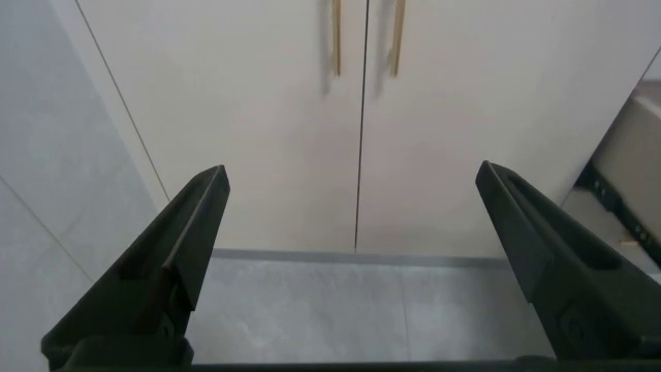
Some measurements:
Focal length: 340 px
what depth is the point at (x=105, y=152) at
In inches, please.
22.1
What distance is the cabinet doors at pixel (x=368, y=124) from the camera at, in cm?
54.9
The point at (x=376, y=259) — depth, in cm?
88.2
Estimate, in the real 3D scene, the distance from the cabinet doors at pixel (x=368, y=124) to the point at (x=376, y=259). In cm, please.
44.6
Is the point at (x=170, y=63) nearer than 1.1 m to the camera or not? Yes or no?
yes
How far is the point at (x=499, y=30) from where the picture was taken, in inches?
17.1
